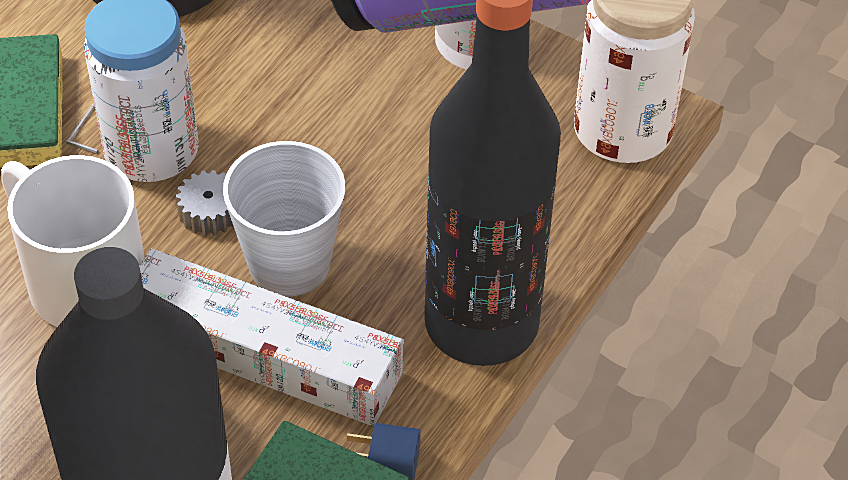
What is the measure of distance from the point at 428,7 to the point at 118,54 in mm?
218

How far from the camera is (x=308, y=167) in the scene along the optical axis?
3.923ft

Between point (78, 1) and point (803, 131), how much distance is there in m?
1.409

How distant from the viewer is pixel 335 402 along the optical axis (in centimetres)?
114.5

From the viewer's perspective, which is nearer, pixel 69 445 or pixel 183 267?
pixel 69 445

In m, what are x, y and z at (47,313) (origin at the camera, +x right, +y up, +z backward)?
(-0.245, -0.048, -1.185)

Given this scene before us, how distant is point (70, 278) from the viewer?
3.755ft

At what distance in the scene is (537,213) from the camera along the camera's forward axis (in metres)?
1.072

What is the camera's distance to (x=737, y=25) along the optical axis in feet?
8.755

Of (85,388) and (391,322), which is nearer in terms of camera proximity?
(85,388)

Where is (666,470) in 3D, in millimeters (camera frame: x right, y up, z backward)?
(293, -278, -2203)

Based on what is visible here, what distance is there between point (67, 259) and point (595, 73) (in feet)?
1.219

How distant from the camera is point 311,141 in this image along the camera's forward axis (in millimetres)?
1295

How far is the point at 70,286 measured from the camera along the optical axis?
1.151 meters

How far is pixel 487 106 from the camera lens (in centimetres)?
101.1

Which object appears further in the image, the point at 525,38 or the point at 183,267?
the point at 183,267

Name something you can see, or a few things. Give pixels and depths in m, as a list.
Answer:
- charger (392,447): 1.110 m
- hex key (76,131): 1.294 m

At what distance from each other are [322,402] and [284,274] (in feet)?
0.297
